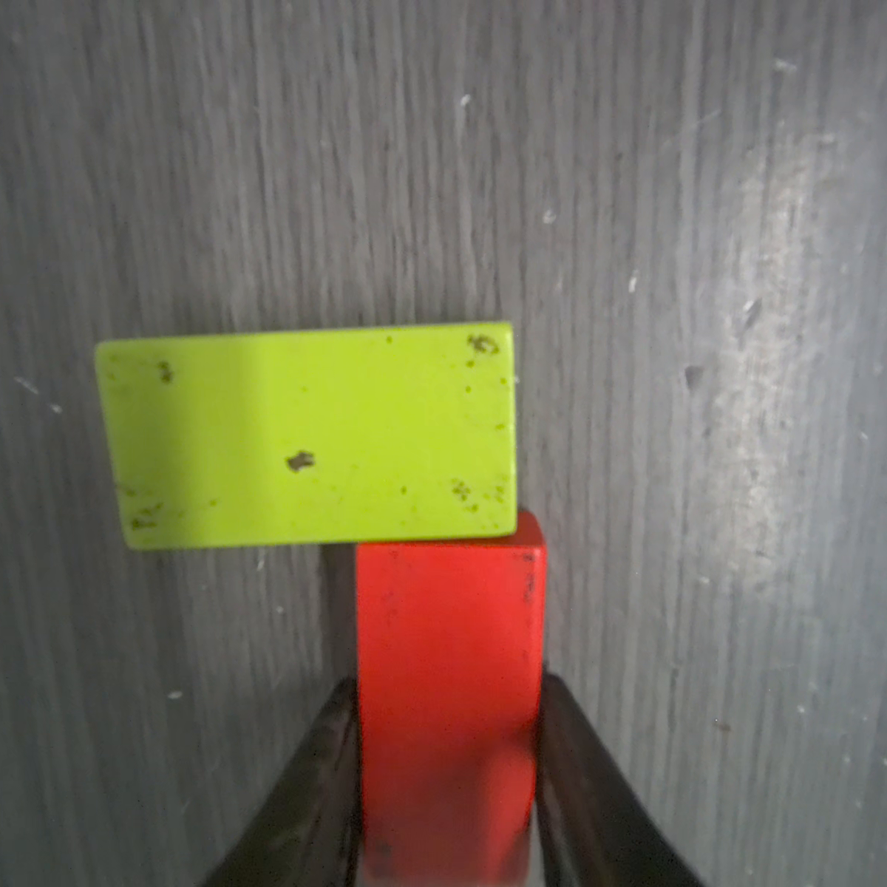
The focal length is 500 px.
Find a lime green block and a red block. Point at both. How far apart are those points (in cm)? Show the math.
Lime green block: pixel (327, 435), depth: about 6.9 cm
Red block: pixel (446, 599), depth: about 7.4 cm
Difference in the image plane: about 2.8 cm
Depth difference = 7.4 - 6.9 = 0.5 cm
Total distance = sqrt(difference in the image plane^2 + depth difference^2) = sqrt(2.8^2 + 0.5^2) = 2.8 cm
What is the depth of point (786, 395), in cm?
8.2
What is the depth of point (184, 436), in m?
0.070
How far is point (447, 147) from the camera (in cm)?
7.6
